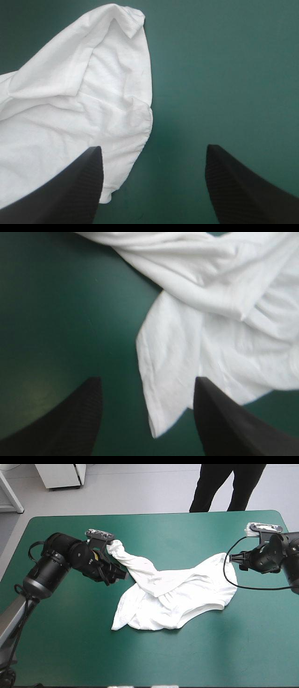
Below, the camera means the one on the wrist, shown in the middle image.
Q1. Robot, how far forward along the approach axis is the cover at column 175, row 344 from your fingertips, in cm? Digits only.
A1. 17.7

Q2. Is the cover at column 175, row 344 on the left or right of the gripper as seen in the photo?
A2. right

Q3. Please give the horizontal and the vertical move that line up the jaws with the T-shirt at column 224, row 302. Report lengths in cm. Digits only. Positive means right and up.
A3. (+9.8, +0.3)

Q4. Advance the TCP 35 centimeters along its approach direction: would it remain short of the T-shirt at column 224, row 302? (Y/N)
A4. N

